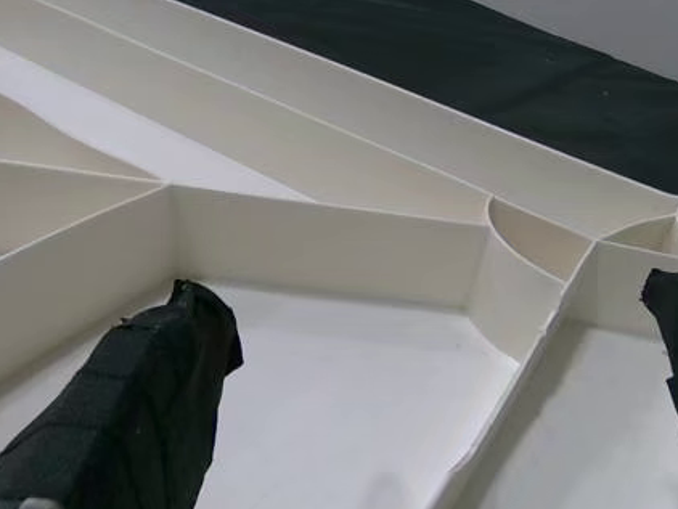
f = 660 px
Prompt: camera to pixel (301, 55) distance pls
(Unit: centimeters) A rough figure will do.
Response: 32

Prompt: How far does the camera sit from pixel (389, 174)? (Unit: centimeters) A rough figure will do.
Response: 27

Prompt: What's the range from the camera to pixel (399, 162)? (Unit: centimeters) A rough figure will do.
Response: 27

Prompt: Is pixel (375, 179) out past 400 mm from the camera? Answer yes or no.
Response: no

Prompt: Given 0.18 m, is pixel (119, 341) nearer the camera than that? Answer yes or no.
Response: yes

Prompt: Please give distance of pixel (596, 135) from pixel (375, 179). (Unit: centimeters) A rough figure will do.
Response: 20

